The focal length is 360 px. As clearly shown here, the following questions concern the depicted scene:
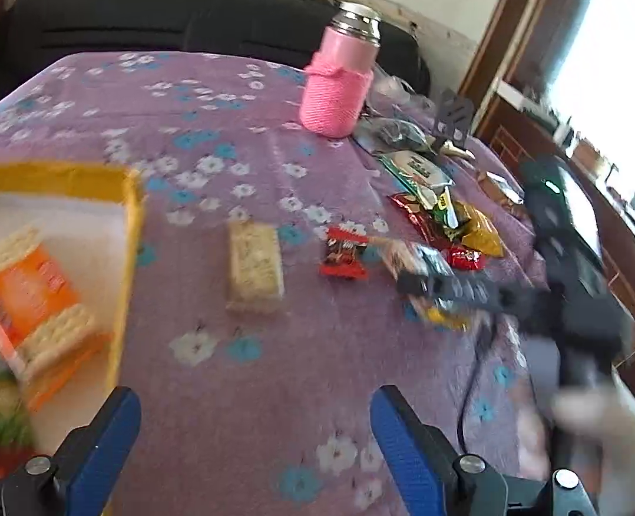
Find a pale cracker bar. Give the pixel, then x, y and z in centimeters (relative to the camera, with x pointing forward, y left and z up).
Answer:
[254, 267], at (25.4, 4.5, -0.7)

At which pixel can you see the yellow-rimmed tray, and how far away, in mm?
[129,261], 178 mm

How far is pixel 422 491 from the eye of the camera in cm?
7.2

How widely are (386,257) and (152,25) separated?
1384mm

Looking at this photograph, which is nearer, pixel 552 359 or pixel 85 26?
pixel 552 359

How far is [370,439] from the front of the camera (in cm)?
20.2

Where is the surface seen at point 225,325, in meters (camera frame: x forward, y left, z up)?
(0.223, 0.058, -0.043)

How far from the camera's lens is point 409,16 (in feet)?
4.769

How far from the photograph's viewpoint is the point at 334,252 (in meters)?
0.295

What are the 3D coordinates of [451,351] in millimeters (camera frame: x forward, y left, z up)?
(278, -113, -73)

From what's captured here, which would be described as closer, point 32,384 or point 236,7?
point 32,384

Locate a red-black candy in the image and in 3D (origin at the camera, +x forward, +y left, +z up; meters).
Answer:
(344,255), at (0.292, -0.022, 0.002)

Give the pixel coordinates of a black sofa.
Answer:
[155,26]

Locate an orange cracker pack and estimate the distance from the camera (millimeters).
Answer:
(29, 303), 156 millimeters

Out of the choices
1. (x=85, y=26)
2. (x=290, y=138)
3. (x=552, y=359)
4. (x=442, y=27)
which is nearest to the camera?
(x=552, y=359)

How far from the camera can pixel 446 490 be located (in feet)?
0.216

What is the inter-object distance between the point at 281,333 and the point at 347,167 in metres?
0.245

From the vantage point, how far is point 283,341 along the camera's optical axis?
0.230 metres

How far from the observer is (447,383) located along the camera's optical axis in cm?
25.3

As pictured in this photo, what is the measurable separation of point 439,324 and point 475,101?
162.9cm

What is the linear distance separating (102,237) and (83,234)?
1.5 cm

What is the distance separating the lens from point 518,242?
44.0 centimetres
